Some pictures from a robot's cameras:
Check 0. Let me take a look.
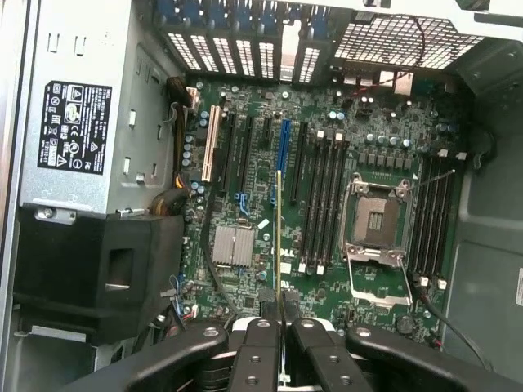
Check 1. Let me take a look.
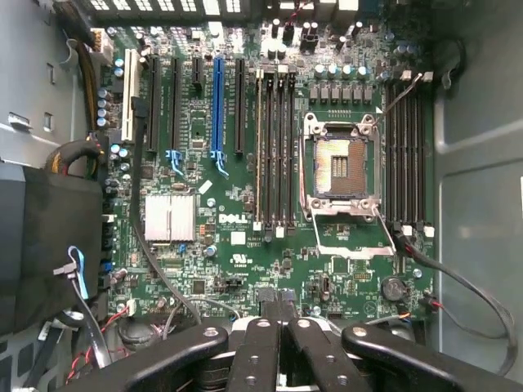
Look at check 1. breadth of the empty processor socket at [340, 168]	1.9 inches
